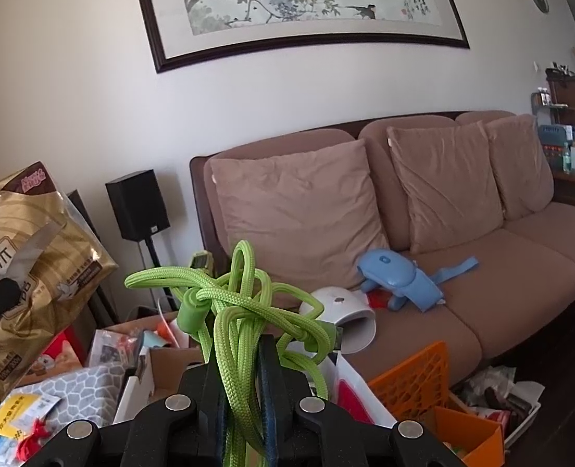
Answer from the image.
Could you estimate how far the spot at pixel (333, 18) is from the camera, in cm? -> Somewhere near 120.8 cm.
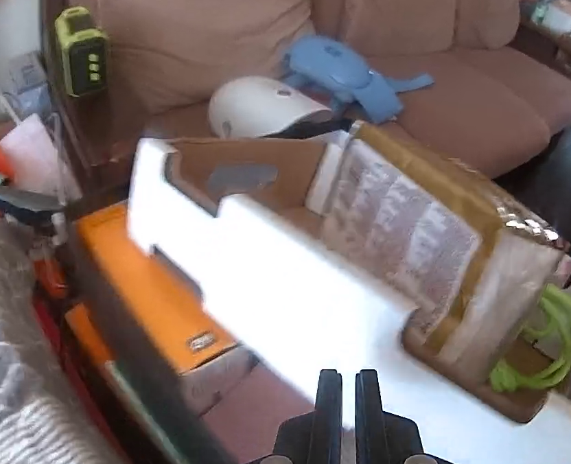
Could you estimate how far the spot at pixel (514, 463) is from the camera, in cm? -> Somewhere near 11.0 cm.
